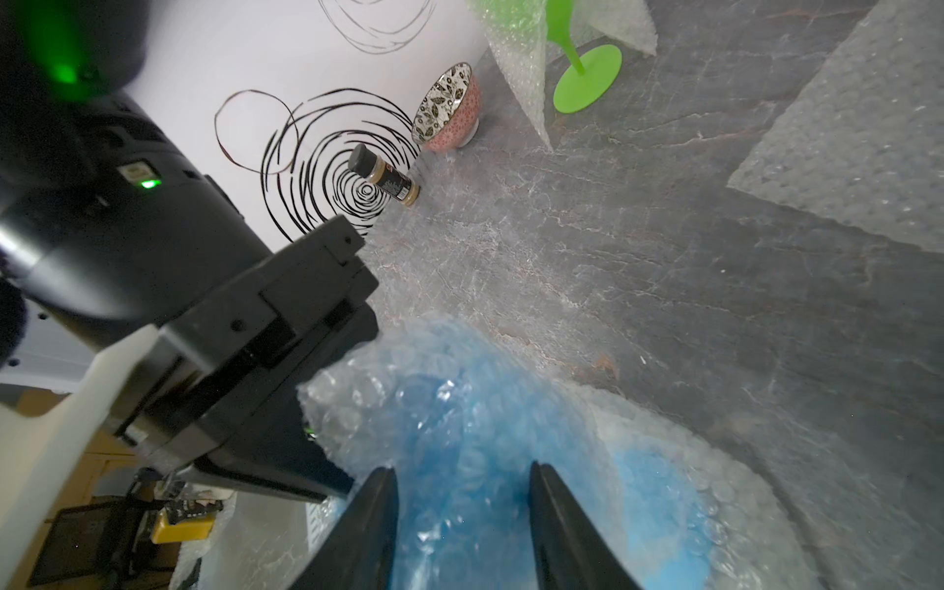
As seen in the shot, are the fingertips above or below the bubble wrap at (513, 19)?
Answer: The fingertips appear below the bubble wrap at (513, 19) in the shot.
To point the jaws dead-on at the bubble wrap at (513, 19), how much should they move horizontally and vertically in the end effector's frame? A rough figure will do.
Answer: Move the gripper 38 mm right and 155 mm up.
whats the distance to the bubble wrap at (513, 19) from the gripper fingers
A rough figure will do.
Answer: Around 316 mm, I'd say.
